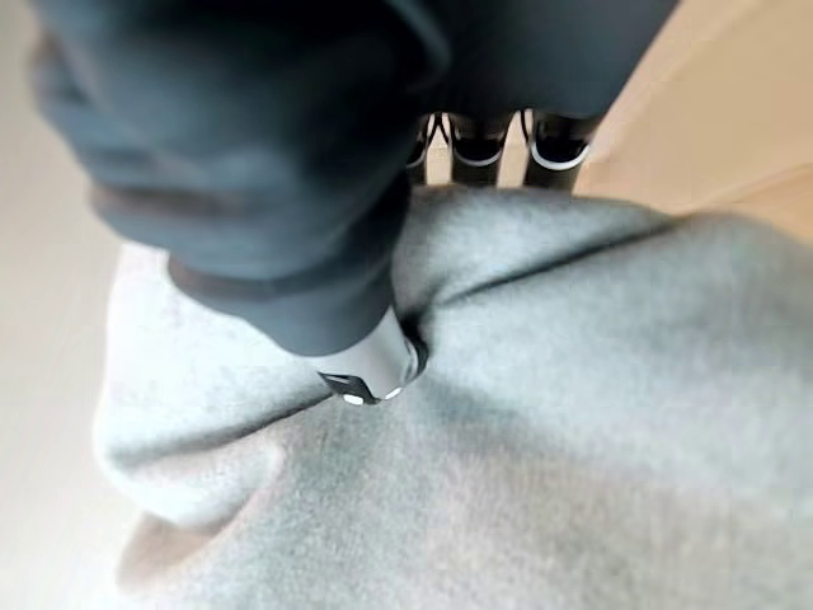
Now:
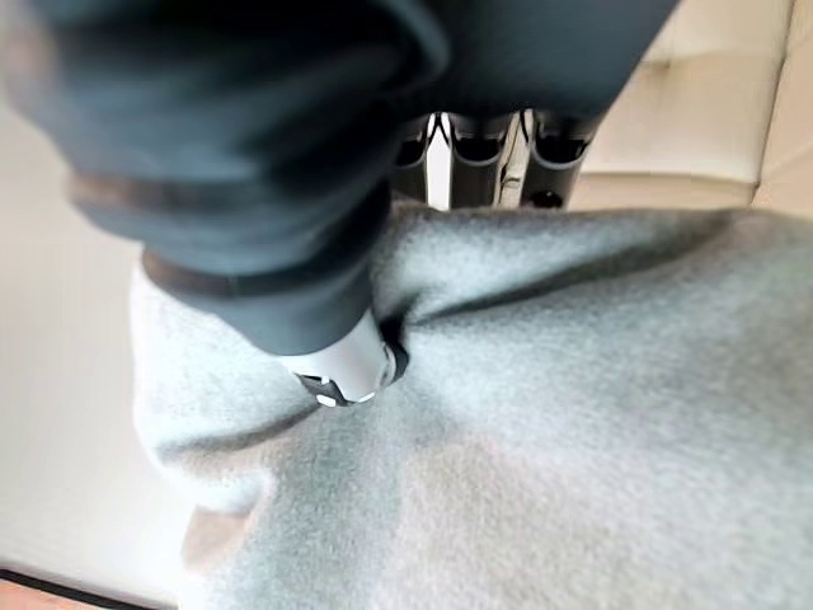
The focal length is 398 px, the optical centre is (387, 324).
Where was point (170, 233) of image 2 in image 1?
on the gripper
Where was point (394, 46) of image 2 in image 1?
on the gripper
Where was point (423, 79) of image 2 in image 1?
on the gripper
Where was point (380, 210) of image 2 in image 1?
on the gripper
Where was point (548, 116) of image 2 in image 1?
on the gripper
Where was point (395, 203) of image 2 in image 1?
on the gripper
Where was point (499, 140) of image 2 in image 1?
on the gripper
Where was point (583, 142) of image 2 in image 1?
on the gripper
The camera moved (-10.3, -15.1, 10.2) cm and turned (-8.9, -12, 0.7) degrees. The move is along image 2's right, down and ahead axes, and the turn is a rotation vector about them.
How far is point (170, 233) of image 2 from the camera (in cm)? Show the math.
In image 1: it moves with the camera, so can't triangulate
Depth by eye ≈ 5.8 cm
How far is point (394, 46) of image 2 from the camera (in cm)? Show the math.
In image 1: it moves with the camera, so can't triangulate
Depth by eye ≈ 5.5 cm
